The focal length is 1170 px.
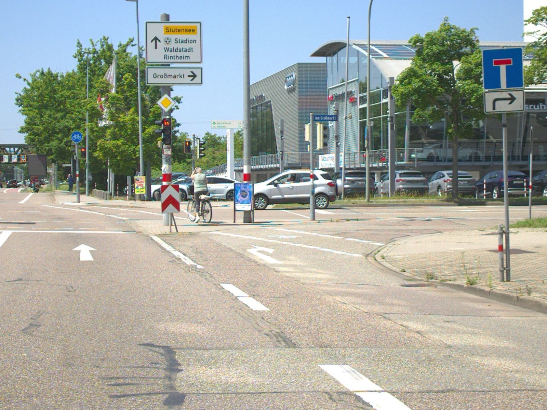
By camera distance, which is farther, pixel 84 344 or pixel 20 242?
pixel 20 242

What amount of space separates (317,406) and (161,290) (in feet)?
26.3

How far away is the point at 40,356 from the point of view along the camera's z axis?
10.0 meters

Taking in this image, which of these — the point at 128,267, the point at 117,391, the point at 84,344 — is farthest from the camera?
the point at 128,267

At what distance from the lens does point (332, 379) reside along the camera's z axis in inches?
354

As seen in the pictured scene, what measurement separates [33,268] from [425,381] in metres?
11.3

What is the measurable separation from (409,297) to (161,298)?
3392 mm

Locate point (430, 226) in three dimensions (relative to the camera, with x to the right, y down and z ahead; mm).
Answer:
(4456, 608, 33395)

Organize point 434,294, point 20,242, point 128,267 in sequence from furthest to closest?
point 20,242 > point 128,267 > point 434,294

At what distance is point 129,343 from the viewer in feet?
35.5

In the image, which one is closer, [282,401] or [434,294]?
[282,401]

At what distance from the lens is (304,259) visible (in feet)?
73.5

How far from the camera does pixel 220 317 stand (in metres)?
12.8

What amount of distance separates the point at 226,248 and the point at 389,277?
622cm

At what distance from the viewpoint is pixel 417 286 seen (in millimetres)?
17842

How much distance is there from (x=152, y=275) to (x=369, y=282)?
11.1ft

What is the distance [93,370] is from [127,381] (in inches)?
25.3

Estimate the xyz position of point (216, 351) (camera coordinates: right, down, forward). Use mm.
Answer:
(-519, 1326, 10658)

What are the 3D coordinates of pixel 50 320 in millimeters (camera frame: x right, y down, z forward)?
(-2384, 1225, 12469)

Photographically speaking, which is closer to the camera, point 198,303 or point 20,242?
point 198,303

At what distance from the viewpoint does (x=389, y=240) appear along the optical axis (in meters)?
28.5

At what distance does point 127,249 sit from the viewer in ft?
78.6

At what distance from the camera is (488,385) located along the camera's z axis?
8898 millimetres
